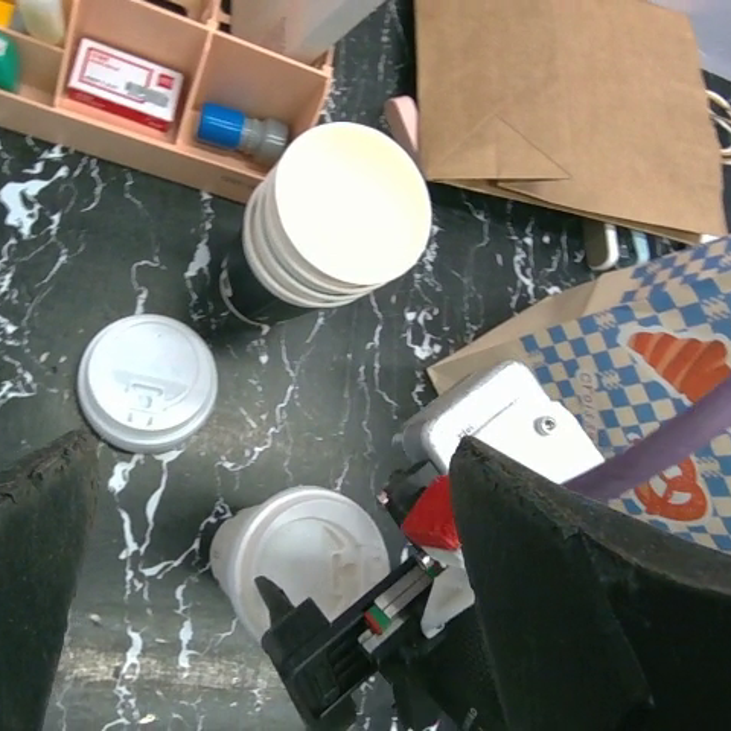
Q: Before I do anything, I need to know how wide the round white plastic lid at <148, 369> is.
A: around 8.7 centimeters
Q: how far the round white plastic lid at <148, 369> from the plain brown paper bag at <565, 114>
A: around 38.7 centimeters
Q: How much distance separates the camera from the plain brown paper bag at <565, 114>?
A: around 52.3 centimeters
